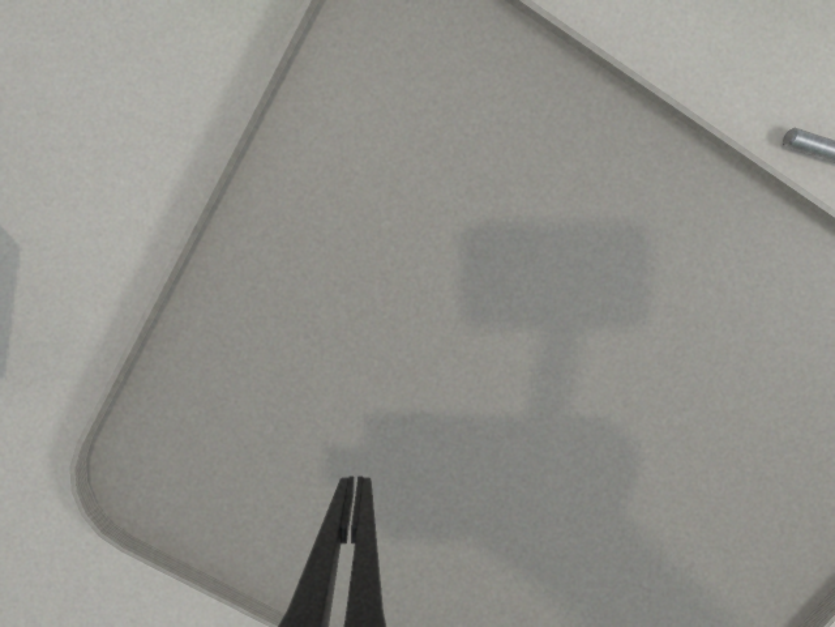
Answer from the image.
Prompt: What left-right shift would put the TCP in line with the tray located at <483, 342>? In millimeters, please. Answer in a sentence.
Response: Laterally, the tray lies away from the gripper tips by 44 millimeters right.

Prompt: Determine whether point <457, 369> is positioned to the right of the gripper in the frame.
Response: yes

Prompt: Find the left/right offset of point <163, 146> relative to the tips of the gripper. In millimeters, please. Answer in a sentence.
Response: The sideways correction needed to align the end effector with point <163, 146> is 74 millimeters left.

Prompt: left or right to line up w/ point <572, 129>? Answer in a sentence.
Response: To center on point <572, 129>, the arm must translate right.

Prompt: Going 30 millimeters along the direction the fingers point: short of the tray still?
Response: yes

Prompt: Point <572, 129> — how far ahead of the fingertips along the approach axis? In millimeters, please. Answer in a sentence.
Response: Ignoring sideways offset, point <572, 129> is ahead of the fingertips along the gripper's pointing direction by 77 millimeters.

Prompt: In the direction the fingers point, how far is point <163, 146> ahead of the jaws? In millimeters, please. Answer in a sentence.
Response: Along the tool axis, point <163, 146> sits beyond the tool tip by 86 millimeters.

Prompt: Along the tool's pointing axis, how far past the tip is point <457, 369>? In millimeters, please. Answer in a sentence.
Response: For the fingertips to be even with point <457, 369>, the arm must advance 78 millimeters.

